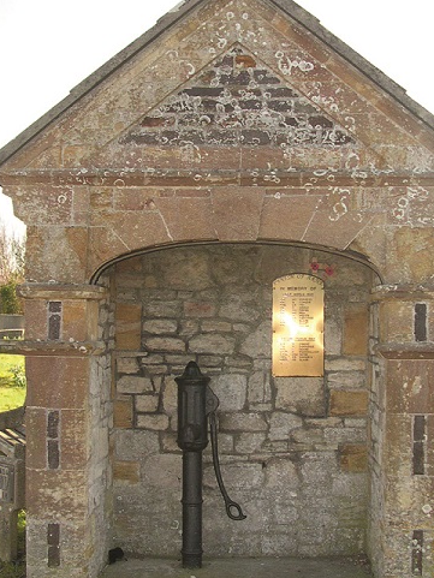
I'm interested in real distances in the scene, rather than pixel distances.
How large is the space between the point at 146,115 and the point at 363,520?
411cm

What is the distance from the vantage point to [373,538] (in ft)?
20.1

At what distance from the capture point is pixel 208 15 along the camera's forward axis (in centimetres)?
557

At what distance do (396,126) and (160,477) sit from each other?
3.76 meters

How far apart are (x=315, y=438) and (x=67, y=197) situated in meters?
3.13

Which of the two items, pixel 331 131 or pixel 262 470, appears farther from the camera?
pixel 262 470

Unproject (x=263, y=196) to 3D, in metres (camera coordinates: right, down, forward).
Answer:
(0.37, -0.72, 5.49)

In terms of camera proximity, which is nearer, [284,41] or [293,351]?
[284,41]

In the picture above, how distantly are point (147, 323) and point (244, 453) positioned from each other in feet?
5.00

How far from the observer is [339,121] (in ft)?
18.0

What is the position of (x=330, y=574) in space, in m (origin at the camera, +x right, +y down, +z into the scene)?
(0.97, 2.45, 6.03)

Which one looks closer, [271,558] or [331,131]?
[331,131]

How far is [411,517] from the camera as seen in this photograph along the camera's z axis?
546 cm

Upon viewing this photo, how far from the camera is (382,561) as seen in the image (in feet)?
18.3

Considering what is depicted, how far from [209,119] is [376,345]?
2.24 meters

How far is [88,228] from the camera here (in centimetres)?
554

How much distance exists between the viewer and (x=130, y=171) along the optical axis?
545 centimetres

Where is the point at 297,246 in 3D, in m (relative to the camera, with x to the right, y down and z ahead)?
(0.73, -0.38, 6.35)

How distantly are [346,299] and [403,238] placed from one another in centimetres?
121

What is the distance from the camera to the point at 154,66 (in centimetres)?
557

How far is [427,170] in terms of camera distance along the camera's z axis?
543 centimetres
